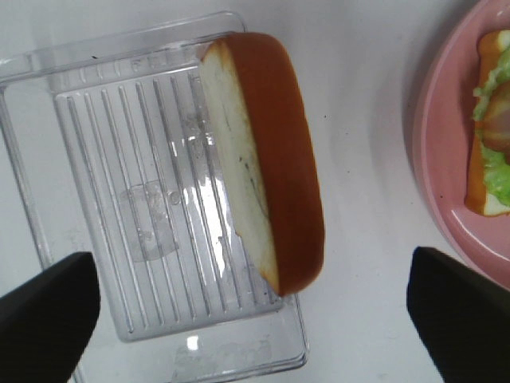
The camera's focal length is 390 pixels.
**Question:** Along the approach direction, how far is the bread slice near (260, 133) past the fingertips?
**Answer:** 0.015 m

